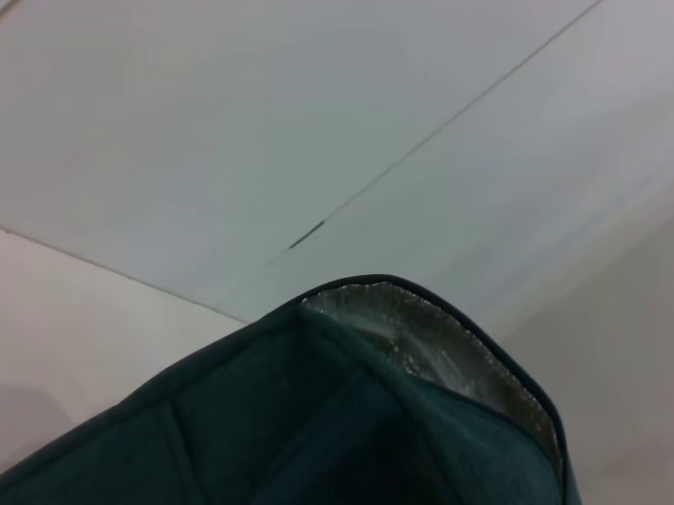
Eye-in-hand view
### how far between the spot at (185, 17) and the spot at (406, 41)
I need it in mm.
Around 193 mm.

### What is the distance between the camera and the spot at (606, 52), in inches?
28.4 in or so.

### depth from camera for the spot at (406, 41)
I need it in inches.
Approximately 20.4 in.

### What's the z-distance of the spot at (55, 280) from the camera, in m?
I'd estimate 0.459 m.

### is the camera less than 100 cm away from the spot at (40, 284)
Yes.

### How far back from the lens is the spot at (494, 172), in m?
0.808 m from the camera.

